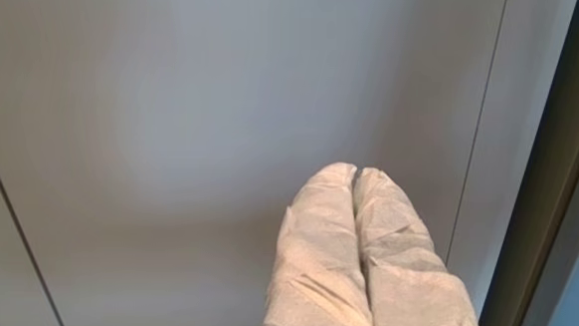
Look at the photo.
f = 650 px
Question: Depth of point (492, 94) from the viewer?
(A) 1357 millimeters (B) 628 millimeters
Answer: (B)

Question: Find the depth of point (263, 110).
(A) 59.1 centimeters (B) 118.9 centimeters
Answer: (A)

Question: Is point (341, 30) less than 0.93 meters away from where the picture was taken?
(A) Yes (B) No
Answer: (A)

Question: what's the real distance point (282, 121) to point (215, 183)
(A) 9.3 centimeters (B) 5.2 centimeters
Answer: (A)

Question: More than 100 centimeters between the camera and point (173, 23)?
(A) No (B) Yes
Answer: (A)

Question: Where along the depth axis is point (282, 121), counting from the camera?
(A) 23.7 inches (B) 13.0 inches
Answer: (A)

